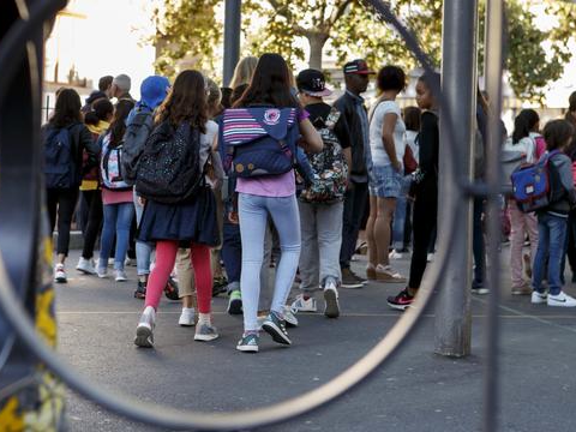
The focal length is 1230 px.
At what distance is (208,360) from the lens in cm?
676

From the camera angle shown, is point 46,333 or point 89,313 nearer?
point 46,333

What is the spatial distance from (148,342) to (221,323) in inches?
46.3

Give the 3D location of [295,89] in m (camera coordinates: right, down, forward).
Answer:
(0.05, -0.79, 7.65)

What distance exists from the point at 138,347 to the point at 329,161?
2110 mm

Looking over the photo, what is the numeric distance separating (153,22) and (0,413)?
21640 mm

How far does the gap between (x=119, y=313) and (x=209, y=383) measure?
2577 millimetres

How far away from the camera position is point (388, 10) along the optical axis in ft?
6.42

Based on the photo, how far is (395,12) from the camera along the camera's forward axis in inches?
77.7

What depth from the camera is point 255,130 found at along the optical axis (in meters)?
6.82

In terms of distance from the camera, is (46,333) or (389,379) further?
(389,379)

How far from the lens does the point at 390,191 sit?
1090 centimetres

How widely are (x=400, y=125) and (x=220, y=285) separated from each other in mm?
2281

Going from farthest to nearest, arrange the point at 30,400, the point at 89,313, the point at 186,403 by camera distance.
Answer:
the point at 89,313
the point at 186,403
the point at 30,400

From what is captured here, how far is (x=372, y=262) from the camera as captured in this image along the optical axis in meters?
11.1

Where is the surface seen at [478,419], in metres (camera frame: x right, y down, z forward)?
(0.83, 0.88, 5.37)

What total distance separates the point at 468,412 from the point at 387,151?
5.31m

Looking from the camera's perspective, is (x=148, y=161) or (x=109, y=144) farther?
(x=109, y=144)

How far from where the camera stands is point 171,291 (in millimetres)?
9301

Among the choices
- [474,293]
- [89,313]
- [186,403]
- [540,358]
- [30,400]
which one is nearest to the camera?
[30,400]

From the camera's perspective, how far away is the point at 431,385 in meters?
6.13

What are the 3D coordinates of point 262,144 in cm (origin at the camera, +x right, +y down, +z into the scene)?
(-14, -40, 688)

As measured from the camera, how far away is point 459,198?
177 centimetres
